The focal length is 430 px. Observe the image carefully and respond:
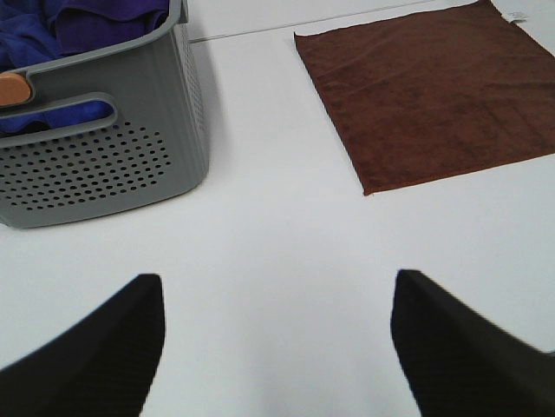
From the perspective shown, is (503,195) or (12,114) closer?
(12,114)

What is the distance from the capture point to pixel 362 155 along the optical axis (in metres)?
0.503

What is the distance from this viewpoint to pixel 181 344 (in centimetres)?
37.1

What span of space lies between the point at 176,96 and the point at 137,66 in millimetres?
49

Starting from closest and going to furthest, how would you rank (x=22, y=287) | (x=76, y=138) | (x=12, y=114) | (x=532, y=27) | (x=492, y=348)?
1. (x=492, y=348)
2. (x=12, y=114)
3. (x=76, y=138)
4. (x=22, y=287)
5. (x=532, y=27)

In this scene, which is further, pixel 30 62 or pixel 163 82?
pixel 30 62

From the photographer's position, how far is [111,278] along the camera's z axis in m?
0.418

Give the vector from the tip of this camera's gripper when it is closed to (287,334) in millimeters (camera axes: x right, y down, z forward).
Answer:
(10, 94, 251)

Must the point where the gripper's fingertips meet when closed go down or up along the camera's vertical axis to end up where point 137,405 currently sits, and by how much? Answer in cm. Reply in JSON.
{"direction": "down", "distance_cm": 1.9}

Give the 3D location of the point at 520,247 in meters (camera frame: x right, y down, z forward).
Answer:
(0.234, 0.055, 0.413)

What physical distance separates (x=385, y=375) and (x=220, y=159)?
11.55 inches

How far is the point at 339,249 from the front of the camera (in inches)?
16.63

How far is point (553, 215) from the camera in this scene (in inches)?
17.09

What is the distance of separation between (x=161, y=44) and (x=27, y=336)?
0.925ft

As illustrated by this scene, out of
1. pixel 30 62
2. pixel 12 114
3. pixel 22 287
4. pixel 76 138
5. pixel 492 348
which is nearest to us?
pixel 492 348

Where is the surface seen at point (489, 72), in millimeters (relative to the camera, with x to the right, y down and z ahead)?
(290, -158, 586)

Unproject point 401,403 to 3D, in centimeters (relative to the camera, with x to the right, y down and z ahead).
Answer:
(9.6, 16.4, 33.2)

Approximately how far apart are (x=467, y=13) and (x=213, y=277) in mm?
581

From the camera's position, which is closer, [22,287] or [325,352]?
[325,352]

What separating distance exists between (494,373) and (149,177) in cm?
40.2

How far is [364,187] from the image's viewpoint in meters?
0.471

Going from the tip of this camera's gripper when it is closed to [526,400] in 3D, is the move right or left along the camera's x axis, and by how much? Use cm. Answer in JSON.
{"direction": "right", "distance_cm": 3.6}

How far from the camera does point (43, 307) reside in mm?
403

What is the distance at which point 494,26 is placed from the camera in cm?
65.7

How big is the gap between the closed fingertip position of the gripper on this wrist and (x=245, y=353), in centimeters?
26.6

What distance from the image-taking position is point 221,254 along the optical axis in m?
0.427

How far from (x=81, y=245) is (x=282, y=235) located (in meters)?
0.208
